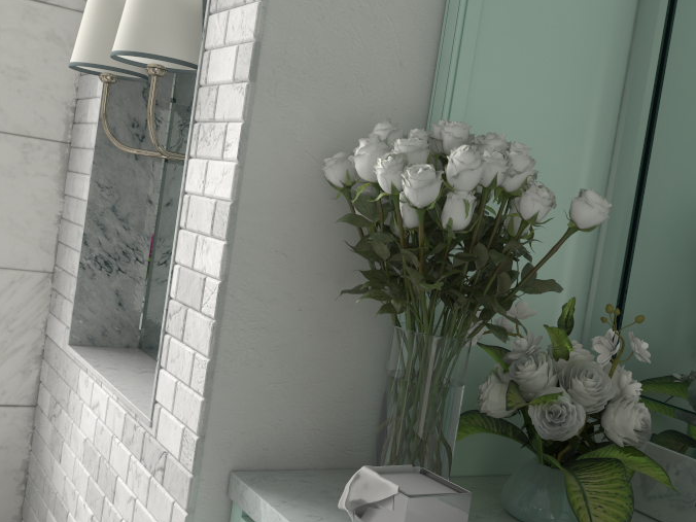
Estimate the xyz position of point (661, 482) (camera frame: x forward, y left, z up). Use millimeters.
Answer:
(1529, -527, -372)

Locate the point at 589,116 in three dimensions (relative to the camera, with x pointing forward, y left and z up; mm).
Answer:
(1806, -478, 286)

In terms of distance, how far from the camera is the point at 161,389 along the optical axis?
1.72 metres

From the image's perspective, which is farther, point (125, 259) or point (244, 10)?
point (125, 259)

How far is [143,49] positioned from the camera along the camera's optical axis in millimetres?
1741

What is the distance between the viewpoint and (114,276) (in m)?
2.38

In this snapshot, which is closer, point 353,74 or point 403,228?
point 403,228

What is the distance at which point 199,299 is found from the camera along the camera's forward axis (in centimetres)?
160

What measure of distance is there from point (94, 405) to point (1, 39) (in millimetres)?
1038

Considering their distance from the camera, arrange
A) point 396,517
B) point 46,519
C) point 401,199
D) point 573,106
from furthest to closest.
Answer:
point 46,519, point 573,106, point 401,199, point 396,517

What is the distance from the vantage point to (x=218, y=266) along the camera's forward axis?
1.53 meters

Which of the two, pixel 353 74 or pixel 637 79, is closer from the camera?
pixel 353 74

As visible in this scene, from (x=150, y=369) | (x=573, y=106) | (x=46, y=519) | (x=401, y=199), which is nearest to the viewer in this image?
(x=401, y=199)

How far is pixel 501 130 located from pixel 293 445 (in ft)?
2.28

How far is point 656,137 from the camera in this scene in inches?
69.8

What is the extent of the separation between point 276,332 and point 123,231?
0.93 m

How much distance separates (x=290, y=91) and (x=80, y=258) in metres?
1.02

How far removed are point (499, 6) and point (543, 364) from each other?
0.66 m

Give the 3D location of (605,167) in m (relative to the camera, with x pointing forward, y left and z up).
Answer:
(1.85, -0.52, 0.19)

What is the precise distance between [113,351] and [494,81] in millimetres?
1233

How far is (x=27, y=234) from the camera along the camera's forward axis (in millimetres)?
2530

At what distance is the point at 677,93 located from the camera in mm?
1737

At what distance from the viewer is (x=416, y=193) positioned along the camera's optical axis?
1284 millimetres
